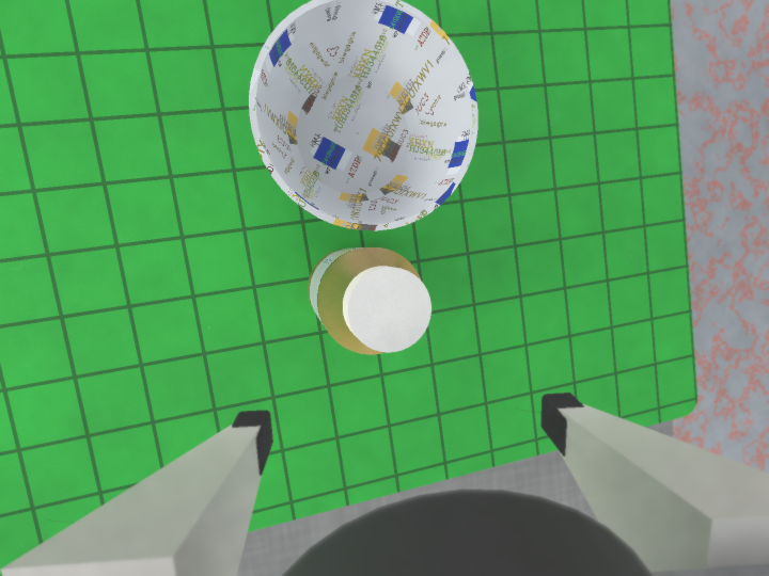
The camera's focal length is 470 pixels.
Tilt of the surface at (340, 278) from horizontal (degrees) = 64°
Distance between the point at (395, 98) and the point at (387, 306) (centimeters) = 13.9cm
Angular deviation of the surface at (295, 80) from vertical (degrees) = 33°
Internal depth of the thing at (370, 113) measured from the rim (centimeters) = 4.2cm
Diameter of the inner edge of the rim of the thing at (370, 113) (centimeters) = 9.8cm
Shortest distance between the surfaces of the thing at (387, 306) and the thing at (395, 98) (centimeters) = 0.8cm
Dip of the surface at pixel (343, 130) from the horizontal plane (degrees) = 0°
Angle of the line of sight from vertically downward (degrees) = 14°
